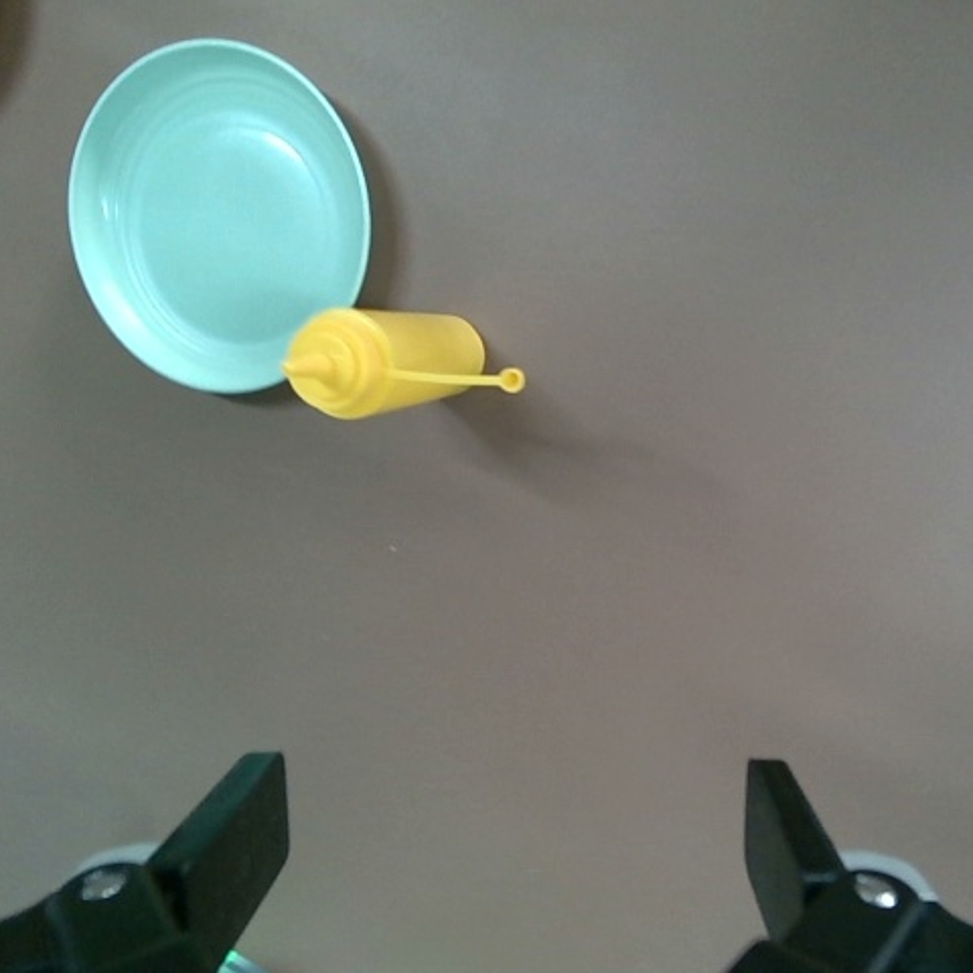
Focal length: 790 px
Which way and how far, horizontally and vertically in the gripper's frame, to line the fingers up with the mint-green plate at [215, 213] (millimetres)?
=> left: 207 mm, up: 192 mm
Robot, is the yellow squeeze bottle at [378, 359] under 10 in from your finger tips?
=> yes
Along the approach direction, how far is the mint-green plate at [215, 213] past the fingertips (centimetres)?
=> 34.2 cm
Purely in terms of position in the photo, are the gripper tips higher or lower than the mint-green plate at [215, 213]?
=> lower
